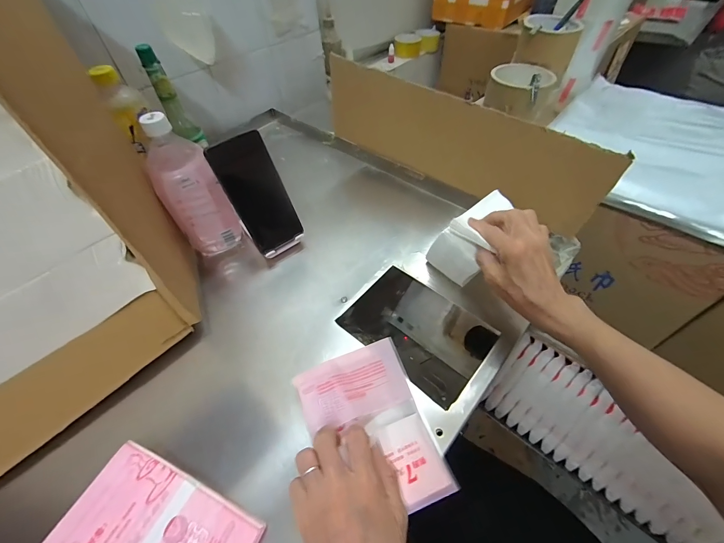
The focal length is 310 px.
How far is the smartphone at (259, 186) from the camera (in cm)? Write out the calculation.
Edges: (229, 139), (285, 251)
Physical size across the view ≈ 17.8 cm
Apparent size = √((285 − 229)² + (251 − 139)²) = 125 px
Distance from the camera = focal length × physical size / apparent size = 310 × 17.8 / 125 = 44.1 cm
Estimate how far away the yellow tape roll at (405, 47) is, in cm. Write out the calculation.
Edges: (393, 44), (421, 44)
Physical size across the view ≈ 9.2 cm
Apparent size = 421 − 393 = 28 px
Distance from the camera = focal length × physical size / apparent size = 310 × 9.2 / 28 = 101.9 cm
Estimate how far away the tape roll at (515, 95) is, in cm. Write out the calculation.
Edges: (486, 86), (556, 86)
Physical size across the view ≈ 11.7 cm
Apparent size = 556 − 486 = 70 px
Distance from the camera = focal length × physical size / apparent size = 310 × 11.7 / 70 = 51.8 cm
